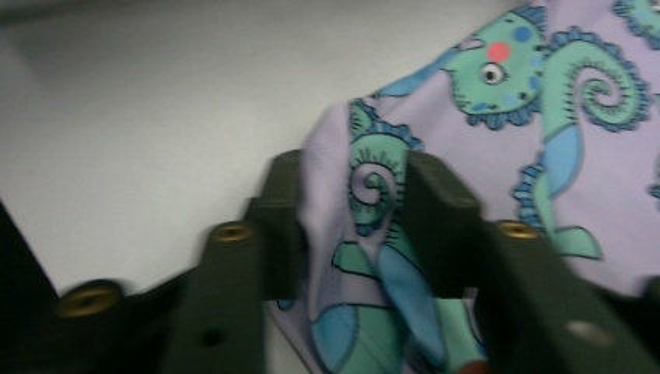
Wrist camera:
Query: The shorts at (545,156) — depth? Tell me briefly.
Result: In this image, the depth of the shorts at (545,156) is roughly 10.9 cm.
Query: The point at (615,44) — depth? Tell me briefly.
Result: In this image, the depth of the point at (615,44) is roughly 12.5 cm.
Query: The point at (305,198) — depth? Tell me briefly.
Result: In this image, the depth of the point at (305,198) is roughly 9.0 cm.
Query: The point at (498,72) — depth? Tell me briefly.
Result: In this image, the depth of the point at (498,72) is roughly 11.9 cm.
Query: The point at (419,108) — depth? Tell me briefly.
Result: In this image, the depth of the point at (419,108) is roughly 11.7 cm.
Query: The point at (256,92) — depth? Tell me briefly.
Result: In this image, the depth of the point at (256,92) is roughly 13.1 cm.
